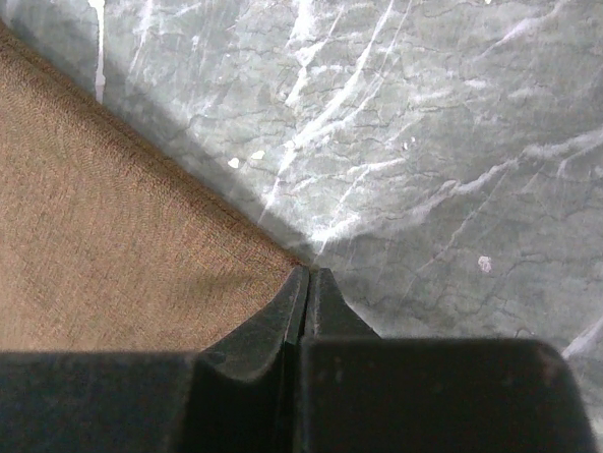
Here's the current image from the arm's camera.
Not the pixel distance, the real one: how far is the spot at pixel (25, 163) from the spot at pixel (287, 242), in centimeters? 13.2
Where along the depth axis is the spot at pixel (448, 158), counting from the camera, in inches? 5.1
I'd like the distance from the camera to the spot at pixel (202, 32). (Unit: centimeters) 16.0
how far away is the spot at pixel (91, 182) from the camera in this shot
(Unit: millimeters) 190
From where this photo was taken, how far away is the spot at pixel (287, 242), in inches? 6.3
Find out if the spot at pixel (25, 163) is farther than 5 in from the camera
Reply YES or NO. YES
